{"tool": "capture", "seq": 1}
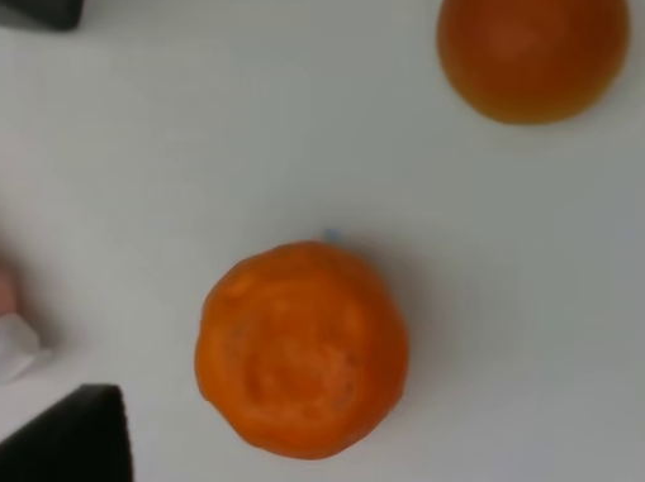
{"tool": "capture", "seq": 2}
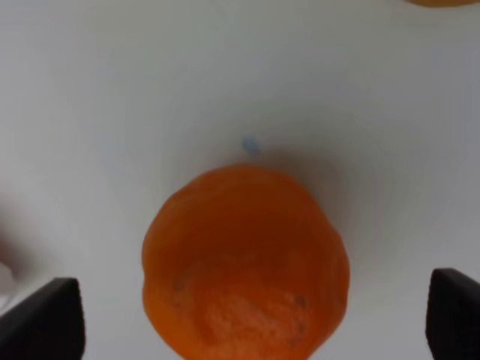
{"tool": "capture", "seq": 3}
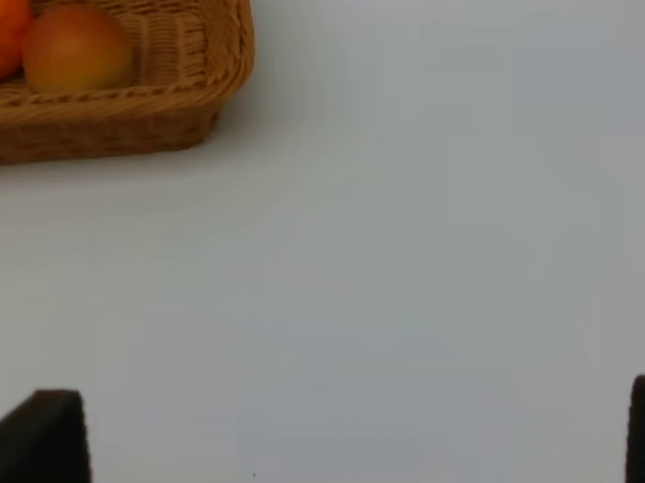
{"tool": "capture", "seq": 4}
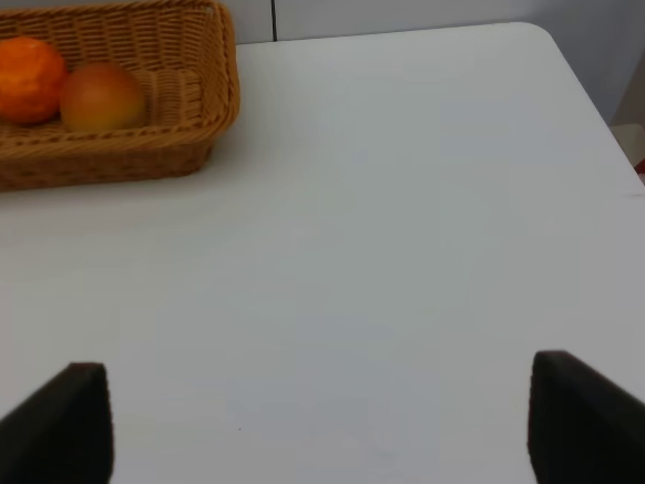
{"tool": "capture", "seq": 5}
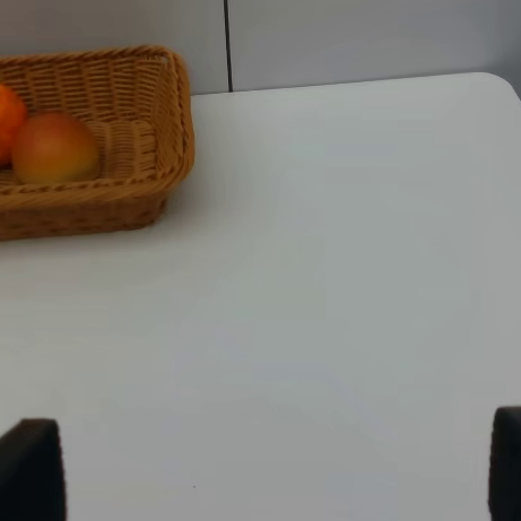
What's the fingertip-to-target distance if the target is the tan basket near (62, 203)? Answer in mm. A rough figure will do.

401 millimetres, roughly.

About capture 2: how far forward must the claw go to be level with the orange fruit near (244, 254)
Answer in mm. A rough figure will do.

Around 25 millimetres to go.

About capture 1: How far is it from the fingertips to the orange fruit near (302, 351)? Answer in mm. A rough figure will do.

approx 134 millimetres

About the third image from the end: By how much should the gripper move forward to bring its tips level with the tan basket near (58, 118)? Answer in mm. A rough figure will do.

About 369 millimetres along the axis.

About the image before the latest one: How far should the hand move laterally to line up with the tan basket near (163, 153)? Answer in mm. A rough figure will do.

Roughly 106 millimetres to the left for the tan basket near (163, 153).

